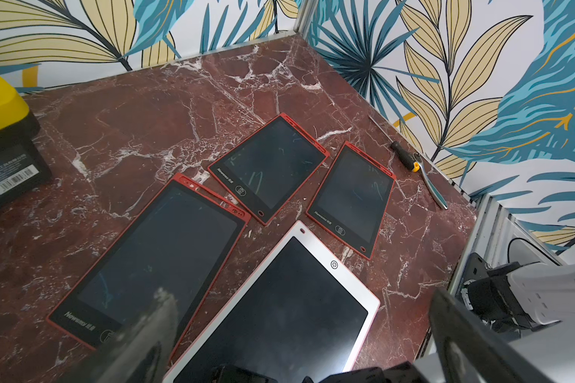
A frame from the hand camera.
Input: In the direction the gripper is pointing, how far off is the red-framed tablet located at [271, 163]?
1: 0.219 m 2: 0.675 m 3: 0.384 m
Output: 3
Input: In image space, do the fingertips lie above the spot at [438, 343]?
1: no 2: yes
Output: 2
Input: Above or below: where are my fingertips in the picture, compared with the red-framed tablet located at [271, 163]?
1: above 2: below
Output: 2
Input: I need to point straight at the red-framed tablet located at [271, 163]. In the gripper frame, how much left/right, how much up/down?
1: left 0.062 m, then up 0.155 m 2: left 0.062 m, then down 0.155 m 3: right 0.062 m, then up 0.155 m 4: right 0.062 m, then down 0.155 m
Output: 2
